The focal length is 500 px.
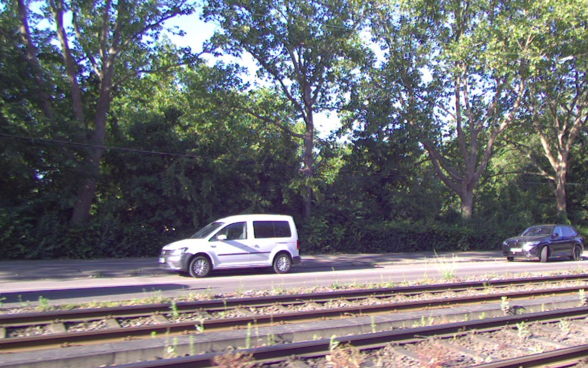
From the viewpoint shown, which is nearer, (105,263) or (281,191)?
(105,263)

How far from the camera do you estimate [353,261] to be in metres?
19.2

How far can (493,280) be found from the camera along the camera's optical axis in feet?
36.7

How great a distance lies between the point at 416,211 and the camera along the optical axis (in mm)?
27252

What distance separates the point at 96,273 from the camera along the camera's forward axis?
1468cm

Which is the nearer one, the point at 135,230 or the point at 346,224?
the point at 135,230

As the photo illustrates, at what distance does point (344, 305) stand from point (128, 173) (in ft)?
50.1

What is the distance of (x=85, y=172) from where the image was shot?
59.8ft

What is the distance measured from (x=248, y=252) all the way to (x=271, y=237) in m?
0.92

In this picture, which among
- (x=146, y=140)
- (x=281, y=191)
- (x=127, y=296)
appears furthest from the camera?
(x=281, y=191)

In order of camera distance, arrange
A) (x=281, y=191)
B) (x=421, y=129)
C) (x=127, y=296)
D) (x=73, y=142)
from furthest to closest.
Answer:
1. (x=421, y=129)
2. (x=281, y=191)
3. (x=73, y=142)
4. (x=127, y=296)

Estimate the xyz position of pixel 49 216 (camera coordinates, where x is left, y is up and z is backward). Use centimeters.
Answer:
(851, -112, -1776)

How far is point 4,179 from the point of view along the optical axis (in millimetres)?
21188

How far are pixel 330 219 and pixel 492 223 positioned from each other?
38.3ft

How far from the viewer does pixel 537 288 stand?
9.57 m

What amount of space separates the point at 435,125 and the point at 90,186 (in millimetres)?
21357

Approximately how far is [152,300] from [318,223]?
15.1 metres

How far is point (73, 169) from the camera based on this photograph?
60.1 ft

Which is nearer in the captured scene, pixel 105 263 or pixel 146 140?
pixel 105 263

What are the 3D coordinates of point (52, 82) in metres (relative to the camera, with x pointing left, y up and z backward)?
(10.16, 4.10, -21.83)

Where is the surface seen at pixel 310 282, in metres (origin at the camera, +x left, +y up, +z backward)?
(-0.39, -2.23, -11.63)

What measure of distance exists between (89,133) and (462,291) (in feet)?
54.0

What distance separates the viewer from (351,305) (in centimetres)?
742
